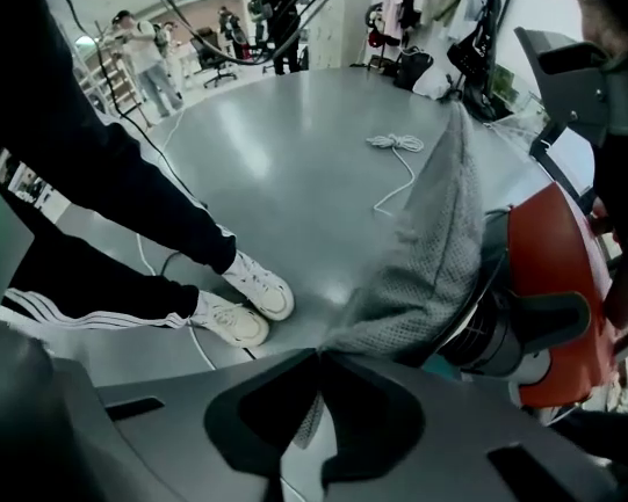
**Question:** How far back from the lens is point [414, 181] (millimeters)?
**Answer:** around 652 mm

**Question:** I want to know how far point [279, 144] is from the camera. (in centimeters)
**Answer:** around 75.3 cm

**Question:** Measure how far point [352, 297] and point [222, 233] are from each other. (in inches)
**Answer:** around 13.9 in

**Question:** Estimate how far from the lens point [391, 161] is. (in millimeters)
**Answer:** around 705 mm

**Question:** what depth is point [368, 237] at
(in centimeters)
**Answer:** around 53.6 cm

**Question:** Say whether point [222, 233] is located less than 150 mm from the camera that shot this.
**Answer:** no

